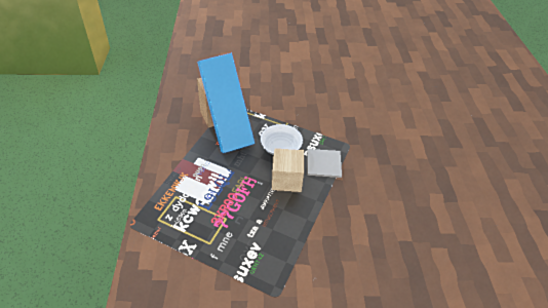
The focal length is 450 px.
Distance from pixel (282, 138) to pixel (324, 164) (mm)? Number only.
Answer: 102
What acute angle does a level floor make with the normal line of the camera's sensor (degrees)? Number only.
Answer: 48
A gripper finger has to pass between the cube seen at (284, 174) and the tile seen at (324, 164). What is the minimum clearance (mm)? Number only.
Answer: 11
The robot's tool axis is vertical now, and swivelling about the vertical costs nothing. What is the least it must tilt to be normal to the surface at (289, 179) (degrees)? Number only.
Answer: 90
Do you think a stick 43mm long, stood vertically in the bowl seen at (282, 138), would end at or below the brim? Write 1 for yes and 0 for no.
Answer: 0
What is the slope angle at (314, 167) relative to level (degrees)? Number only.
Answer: 0
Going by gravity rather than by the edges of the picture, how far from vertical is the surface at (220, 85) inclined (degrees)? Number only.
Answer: 39
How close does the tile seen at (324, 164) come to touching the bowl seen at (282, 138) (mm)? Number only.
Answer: 21
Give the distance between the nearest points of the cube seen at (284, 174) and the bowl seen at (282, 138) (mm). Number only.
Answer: 9
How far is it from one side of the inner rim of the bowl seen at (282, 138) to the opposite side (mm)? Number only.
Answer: 75
